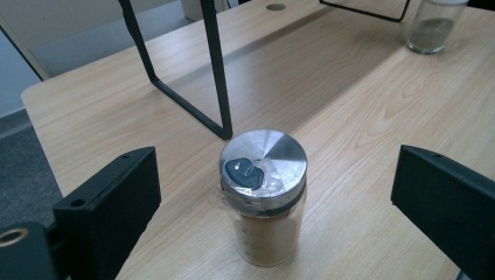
How wide is the lid at 272,187, so I know how far to open the claw, in cm? I'd estimate 5.7 centimetres.
The lid at 272,187 from the shaker at 272,160, distance, in cm? Looks like 2.2 centimetres.
Report the depth value at the shaker at 272,160. I need it in cm. Roughly 17.9 centimetres.
What's the distance to the lid at 272,187 from the camera position, in cm? 16.5 centimetres, roughly.
